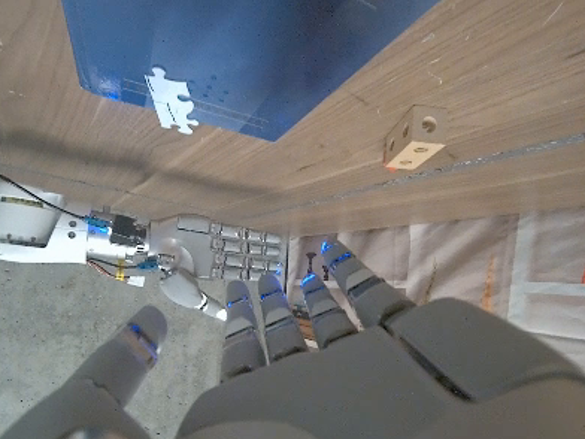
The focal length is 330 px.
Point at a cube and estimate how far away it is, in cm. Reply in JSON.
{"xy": [417, 141], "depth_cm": 27.8}
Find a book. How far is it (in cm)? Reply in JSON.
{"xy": [243, 48], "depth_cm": 19.9}
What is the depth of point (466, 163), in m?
0.382
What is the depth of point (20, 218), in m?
0.390
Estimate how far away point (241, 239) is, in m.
0.504
